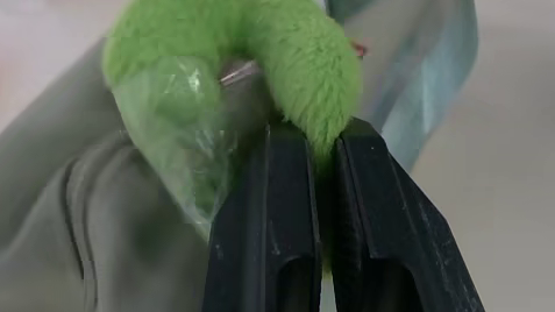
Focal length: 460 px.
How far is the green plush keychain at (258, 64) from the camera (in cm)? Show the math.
Physical size ≈ 4.6 cm
Endpoints: (131, 138), (333, 21)
Size in the image = √((333 - 131)² + (138 - 21)²) = 233 px
Depth = focal length × physical size / size in the image = 460 × 4.6 / 233 = 9.1 cm
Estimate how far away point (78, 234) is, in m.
0.099
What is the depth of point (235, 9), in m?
0.091
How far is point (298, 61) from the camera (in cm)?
8.5
